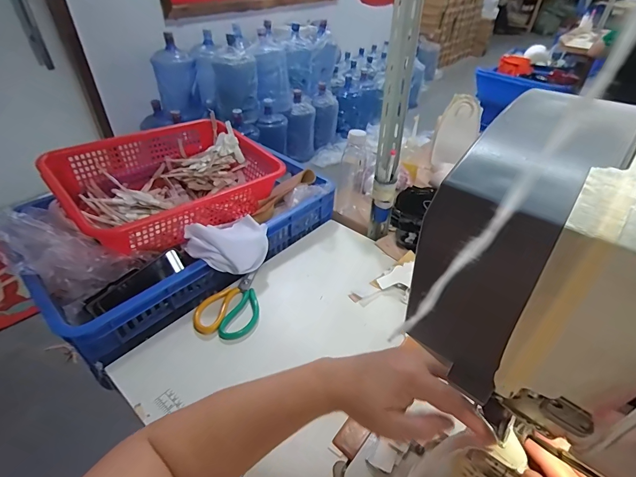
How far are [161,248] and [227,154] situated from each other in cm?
28.7

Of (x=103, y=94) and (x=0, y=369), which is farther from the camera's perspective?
(x=103, y=94)

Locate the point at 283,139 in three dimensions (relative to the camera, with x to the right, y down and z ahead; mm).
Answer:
(-223, -639, 2294)

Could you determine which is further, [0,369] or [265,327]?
[0,369]

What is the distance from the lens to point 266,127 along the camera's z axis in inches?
86.39

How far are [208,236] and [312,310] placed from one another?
0.225 meters

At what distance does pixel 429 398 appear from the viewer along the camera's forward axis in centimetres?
27.9

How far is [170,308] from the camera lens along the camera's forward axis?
62.4 centimetres

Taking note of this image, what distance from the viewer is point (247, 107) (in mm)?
2066

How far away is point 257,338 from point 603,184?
52.7cm

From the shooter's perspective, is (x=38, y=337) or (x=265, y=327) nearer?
(x=265, y=327)

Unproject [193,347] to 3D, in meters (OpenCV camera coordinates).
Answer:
(-0.192, 0.169, 0.547)

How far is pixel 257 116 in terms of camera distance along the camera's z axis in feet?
6.973

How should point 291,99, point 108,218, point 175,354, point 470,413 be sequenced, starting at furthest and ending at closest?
point 291,99
point 108,218
point 175,354
point 470,413

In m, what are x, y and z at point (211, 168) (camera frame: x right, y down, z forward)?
(-0.249, -0.164, 0.826)

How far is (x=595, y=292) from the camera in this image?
0.122 metres

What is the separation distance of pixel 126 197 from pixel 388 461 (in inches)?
27.11

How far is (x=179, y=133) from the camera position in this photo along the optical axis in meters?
0.871

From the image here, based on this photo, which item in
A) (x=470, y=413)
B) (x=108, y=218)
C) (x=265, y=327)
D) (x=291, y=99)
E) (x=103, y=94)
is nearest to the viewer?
(x=470, y=413)

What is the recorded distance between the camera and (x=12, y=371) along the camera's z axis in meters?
1.315

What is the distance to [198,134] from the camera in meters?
0.894

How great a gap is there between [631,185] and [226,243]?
0.589 m

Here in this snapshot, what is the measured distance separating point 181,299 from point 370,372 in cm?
44.0
